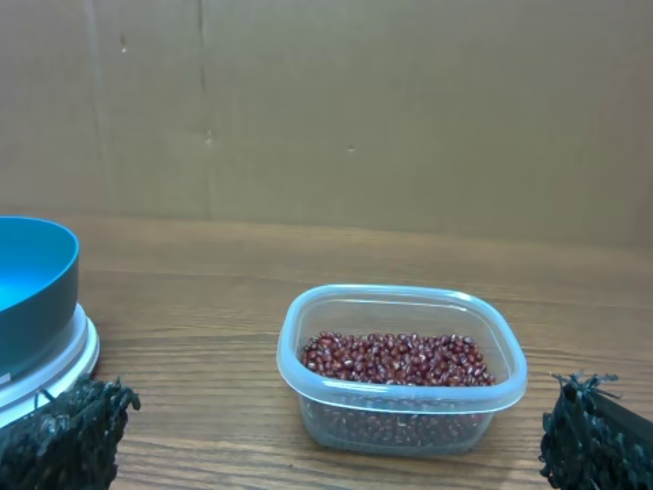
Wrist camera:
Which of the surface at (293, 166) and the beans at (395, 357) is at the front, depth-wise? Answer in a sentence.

Looking at the surface at (293, 166) and the beans at (395, 357), the camera sits closer to the beans at (395, 357).

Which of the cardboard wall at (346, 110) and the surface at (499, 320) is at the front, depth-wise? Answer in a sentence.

Looking at the cardboard wall at (346, 110) and the surface at (499, 320), the camera sits closer to the surface at (499, 320).

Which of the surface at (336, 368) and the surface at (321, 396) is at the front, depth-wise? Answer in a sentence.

Looking at the surface at (336, 368) and the surface at (321, 396), the camera sits closer to the surface at (321, 396).

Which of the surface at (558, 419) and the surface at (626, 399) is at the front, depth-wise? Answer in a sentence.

Looking at the surface at (558, 419) and the surface at (626, 399), the camera sits closer to the surface at (558, 419).

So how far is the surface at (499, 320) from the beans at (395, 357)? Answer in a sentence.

The estimated distance from the beans at (395, 357) to the surface at (499, 320) is 8.0 cm.

